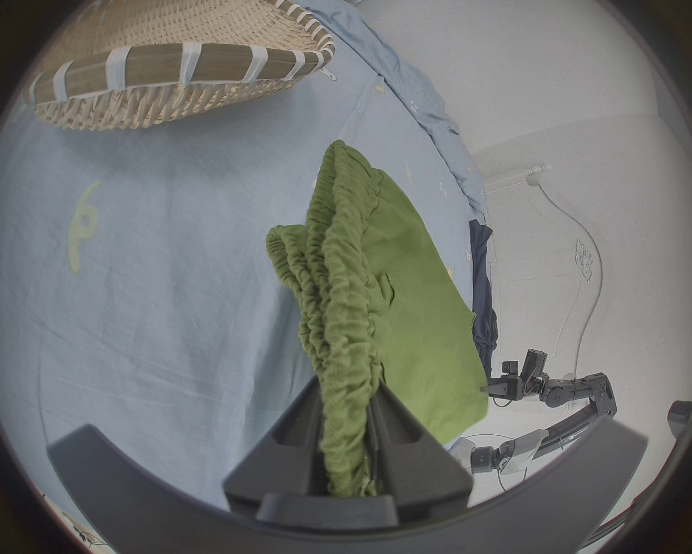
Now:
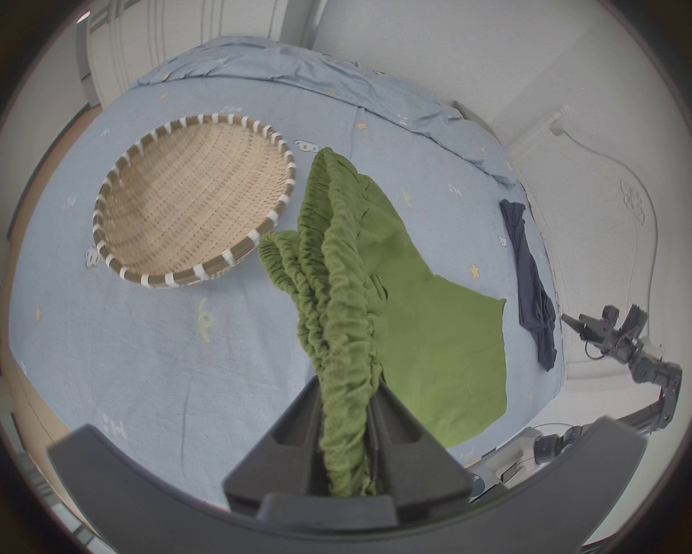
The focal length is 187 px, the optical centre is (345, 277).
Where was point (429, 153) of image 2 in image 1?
[428, 148]
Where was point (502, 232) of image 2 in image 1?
[468, 247]
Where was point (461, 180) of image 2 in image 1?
[447, 186]
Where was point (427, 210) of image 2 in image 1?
[423, 195]
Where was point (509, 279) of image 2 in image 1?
[469, 292]
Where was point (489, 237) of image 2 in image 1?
[461, 247]
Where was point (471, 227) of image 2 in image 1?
[451, 230]
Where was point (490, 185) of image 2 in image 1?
[464, 203]
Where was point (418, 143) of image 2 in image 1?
[421, 134]
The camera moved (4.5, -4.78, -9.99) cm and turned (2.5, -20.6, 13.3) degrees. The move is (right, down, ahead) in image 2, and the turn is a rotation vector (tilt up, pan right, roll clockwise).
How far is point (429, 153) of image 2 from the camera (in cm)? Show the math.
In image 1: (428, 148)
Lens distortion: too large to triangulate
Estimated depth ≈ 47.3 cm
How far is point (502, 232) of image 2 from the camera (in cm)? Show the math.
In image 1: (468, 247)
Lens distortion: too large to triangulate
Estimated depth ≈ 48.7 cm
